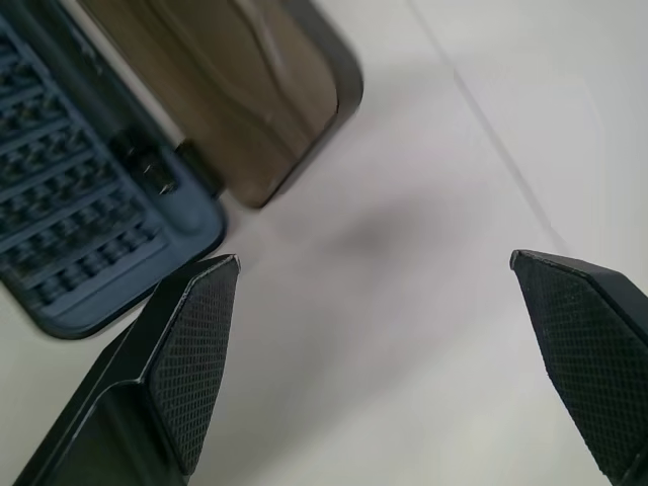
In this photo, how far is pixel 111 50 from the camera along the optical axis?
7.07 inches

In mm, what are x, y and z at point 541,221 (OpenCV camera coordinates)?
(146, -14, 260)

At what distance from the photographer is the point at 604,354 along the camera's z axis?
6.8cm

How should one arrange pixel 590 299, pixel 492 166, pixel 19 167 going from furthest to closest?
1. pixel 492 166
2. pixel 19 167
3. pixel 590 299

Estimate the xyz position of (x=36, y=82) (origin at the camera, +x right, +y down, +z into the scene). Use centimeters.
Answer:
(-11.7, -6.7, 16.4)

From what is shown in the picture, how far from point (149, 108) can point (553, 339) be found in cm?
17.8

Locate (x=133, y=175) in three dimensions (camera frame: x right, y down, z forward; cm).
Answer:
(-7.8, -2.8, 16.8)

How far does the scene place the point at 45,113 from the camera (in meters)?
0.162

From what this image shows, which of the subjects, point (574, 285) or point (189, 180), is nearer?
point (574, 285)

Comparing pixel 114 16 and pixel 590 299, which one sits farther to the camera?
pixel 114 16

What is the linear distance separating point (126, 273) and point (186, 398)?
0.108 meters

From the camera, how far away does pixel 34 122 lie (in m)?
0.160

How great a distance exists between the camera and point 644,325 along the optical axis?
6.1 cm

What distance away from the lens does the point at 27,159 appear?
156 millimetres

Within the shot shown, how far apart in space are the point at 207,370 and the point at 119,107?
14.4 centimetres

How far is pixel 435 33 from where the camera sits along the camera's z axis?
279 mm

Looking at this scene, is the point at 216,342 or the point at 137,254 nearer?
the point at 216,342

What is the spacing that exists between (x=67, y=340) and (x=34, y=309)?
0.017 m

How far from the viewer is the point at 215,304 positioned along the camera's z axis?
84 mm

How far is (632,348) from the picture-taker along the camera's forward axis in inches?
2.41

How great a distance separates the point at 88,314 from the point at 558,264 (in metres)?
0.156

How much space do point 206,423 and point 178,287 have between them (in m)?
0.027

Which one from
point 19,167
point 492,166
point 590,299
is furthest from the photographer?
point 492,166
